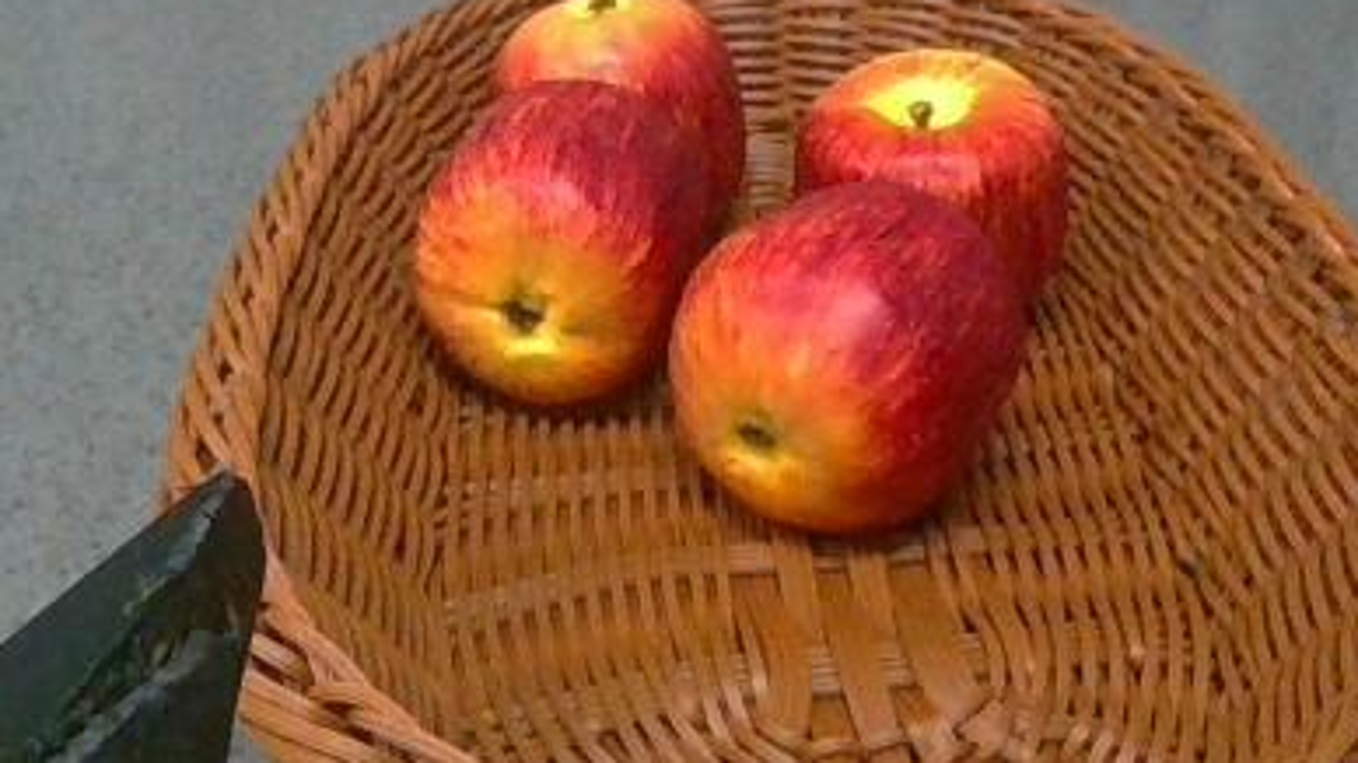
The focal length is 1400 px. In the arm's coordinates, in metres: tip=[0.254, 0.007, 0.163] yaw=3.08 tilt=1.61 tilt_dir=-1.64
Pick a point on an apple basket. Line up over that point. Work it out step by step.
Apple basket: at (1086, 726)
Where the gripper would land: below the picture
Gap right in the picture ≈ 0.066 m
Gap up in the picture ≈ 0.099 m
Picture right, in the arm's axes = (cos(yaw), sin(yaw)) = (cos(3.08), sin(3.08)) = (-0.998, 0.062)
Picture up, in the arm's axes = (-sin(yaw), cos(yaw)) = (-0.062, -0.998)
Move = gap right × picture right + gap up × picture up = 0.066 × (-0.998, 0.062) + 0.099 × (-0.062, -0.998) = (-0.072, -0.095) m
Target = tip + move = (0.254, 0.007) + (-0.072, -0.095) = (0.182, -0.088) m
Distance to move = √((-0.072)² + (-0.095)²) = 0.119 m
Lined up before moving (within 0.02 m)? 0.119 ≥ 0.02, so no
